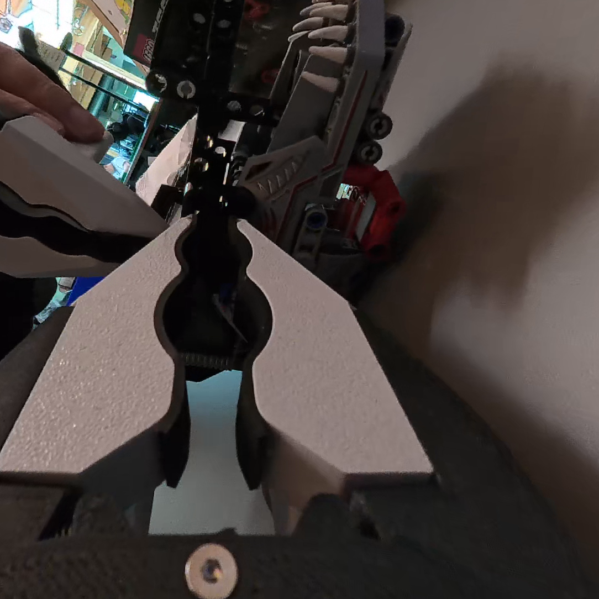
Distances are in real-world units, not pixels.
Measure how far the spot at pixel (513, 161) and the spot at pixel (106, 397) are from each other. The distance from the spot at pixel (513, 161) to the spot at pixel (106, 397) is 12.9 cm.
Give me the depth of the spot at pixel (277, 397). The camera is separated from the spot at pixel (277, 397) by 7.7 cm.
depth check: the spot at pixel (367, 22) vs the spot at pixel (134, 15), which is farther Between the spot at pixel (367, 22) and the spot at pixel (134, 15), the object deeper in the scene is the spot at pixel (134, 15).
Between the spot at pixel (513, 161) and the spot at pixel (458, 438), which is at greater depth? Comparing how far the spot at pixel (513, 161) and the spot at pixel (458, 438) are from the camera, the farther is the spot at pixel (513, 161).
please estimate depth for the spot at pixel (106, 397) Relative to the camera, the spot at pixel (106, 397) sits at a depth of 7.1 cm.
the depth at the spot at pixel (168, 220)? The distance from the camera to the spot at pixel (168, 220) comes out to 15.5 cm.
